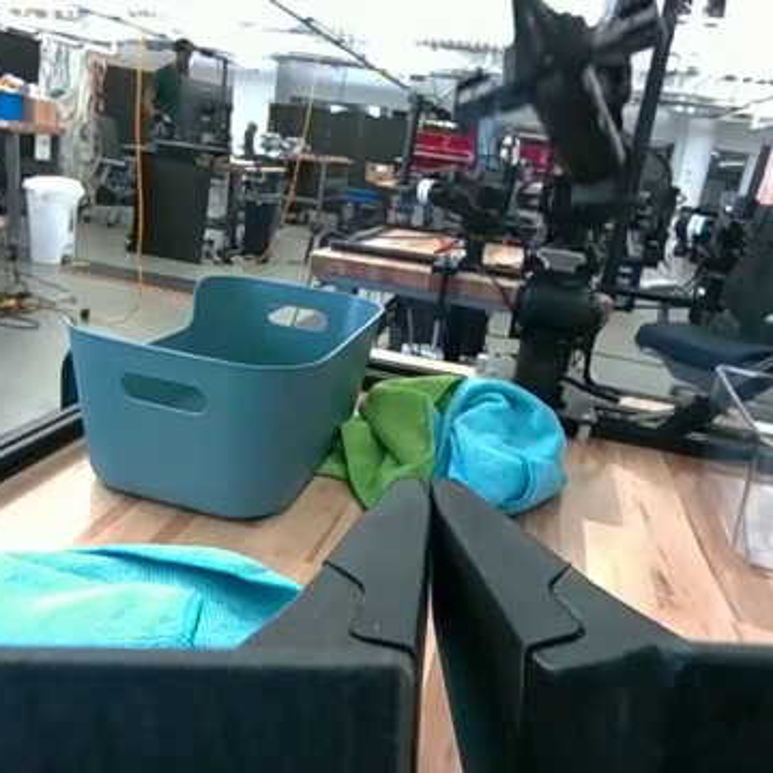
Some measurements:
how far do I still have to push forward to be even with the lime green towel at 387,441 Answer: 40.8 centimetres
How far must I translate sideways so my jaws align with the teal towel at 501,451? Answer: right: 9.0 centimetres
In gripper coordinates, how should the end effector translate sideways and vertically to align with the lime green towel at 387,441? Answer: right: 0.3 centimetres, down: 16.8 centimetres
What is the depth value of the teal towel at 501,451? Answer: 53.9 centimetres
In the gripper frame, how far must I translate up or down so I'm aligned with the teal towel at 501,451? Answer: down: 17.2 centimetres
